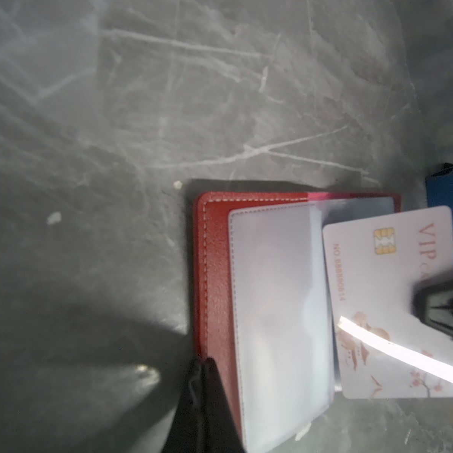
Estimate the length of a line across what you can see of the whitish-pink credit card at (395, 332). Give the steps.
Physical size ≈ 8.8 cm
Endpoints: (386, 215), (401, 397)
Size in pixels = √((401 - 386)² + (397 - 215)²) = 183 px
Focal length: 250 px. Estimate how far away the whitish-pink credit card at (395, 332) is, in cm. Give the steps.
Depth = focal length · physical size / size in pixels = 250 · 8.8 / 183 = 12.0 cm
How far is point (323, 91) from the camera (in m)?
0.13
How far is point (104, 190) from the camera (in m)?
0.08
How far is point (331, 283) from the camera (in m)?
0.13
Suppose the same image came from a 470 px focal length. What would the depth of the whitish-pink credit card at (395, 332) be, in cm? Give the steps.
Depth = focal length · physical size / size in pixels = 470 · 8.8 / 183 = 22.6 cm
